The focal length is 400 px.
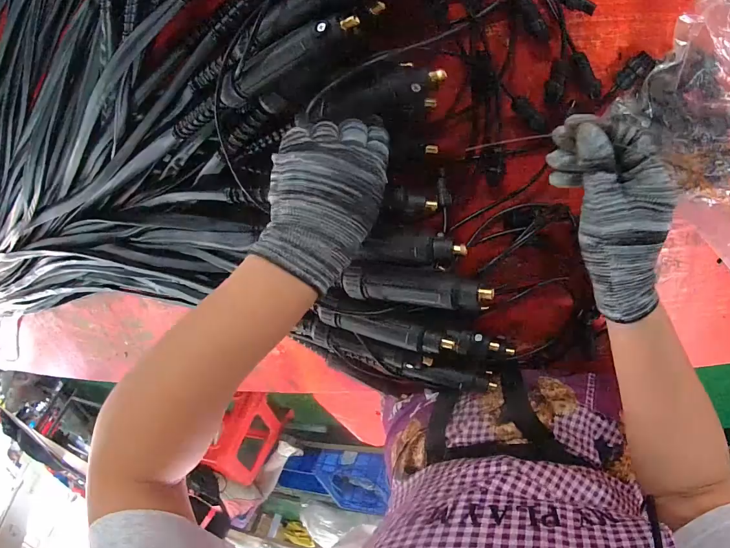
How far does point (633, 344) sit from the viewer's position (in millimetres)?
226

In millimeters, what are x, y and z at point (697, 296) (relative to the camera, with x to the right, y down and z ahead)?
(364, 16, 324)

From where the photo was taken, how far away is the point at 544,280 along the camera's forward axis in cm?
39.9

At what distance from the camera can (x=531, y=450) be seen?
32.0 centimetres

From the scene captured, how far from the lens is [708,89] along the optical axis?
0.694ft

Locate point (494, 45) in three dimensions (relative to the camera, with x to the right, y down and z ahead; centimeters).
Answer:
(9.7, -18.6, 26.8)

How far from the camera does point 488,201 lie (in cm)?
34.2

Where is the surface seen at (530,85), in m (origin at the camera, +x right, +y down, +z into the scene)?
(0.129, -0.157, 0.278)

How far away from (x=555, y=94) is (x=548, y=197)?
0.099m

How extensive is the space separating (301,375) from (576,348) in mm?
391

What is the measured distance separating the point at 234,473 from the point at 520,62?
6.730ft

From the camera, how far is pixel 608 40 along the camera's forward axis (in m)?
0.241

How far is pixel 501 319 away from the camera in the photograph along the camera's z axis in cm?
43.9

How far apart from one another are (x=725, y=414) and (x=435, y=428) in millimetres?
1754

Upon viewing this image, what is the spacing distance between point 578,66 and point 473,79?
0.290ft

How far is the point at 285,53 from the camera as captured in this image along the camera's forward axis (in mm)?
237

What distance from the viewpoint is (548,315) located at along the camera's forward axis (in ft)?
1.368
